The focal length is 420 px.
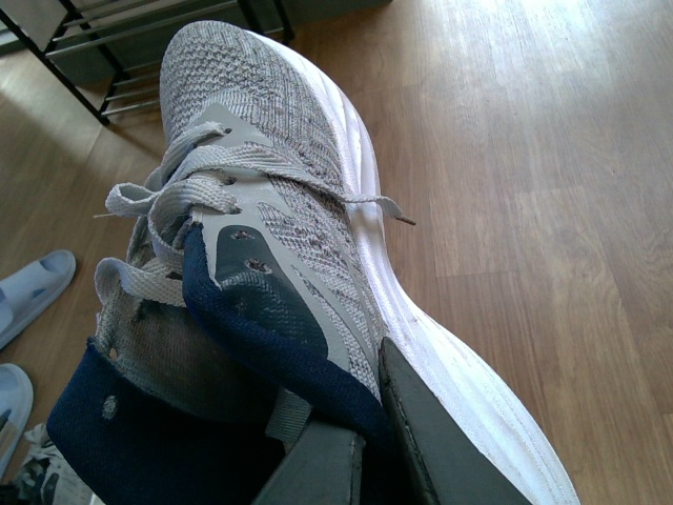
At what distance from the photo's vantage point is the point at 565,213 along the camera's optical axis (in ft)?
1.95

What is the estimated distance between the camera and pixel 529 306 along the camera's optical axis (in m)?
0.54

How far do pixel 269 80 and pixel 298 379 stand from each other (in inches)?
5.06

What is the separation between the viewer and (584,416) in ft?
1.54

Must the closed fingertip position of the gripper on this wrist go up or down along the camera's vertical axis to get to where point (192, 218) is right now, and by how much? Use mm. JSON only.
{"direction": "up", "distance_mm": 32}

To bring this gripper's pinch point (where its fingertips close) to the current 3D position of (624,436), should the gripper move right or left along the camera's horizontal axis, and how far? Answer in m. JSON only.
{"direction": "right", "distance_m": 0.305}

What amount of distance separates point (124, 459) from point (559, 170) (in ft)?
2.24

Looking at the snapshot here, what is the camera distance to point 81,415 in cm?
10.4

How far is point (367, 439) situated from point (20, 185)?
125.5cm

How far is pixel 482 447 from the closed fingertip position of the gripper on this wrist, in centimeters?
4.8

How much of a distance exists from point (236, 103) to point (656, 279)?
577 mm

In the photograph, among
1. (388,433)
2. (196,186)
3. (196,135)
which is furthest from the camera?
(196,135)

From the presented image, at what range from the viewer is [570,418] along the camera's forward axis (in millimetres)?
472

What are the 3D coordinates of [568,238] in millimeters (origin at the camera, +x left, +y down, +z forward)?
(-321, -27, 576)

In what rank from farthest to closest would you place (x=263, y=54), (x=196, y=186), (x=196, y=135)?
(x=263, y=54)
(x=196, y=135)
(x=196, y=186)

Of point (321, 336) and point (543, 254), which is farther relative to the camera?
point (543, 254)

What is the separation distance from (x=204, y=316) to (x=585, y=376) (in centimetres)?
53.8

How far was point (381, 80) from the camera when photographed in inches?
33.49

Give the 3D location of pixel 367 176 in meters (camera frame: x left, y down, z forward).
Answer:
(-0.012, -0.033, 0.171)

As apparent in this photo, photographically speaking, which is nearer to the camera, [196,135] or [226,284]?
[226,284]

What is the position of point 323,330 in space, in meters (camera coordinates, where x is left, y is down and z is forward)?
(0.002, 0.013, 0.077)

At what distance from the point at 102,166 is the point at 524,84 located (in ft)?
3.01

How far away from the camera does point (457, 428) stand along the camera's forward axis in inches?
2.68

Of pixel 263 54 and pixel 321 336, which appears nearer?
pixel 321 336

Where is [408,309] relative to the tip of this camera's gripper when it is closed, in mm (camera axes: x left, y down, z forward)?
(-16, -5, 40)

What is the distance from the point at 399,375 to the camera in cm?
7.9

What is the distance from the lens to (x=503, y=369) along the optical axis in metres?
0.51
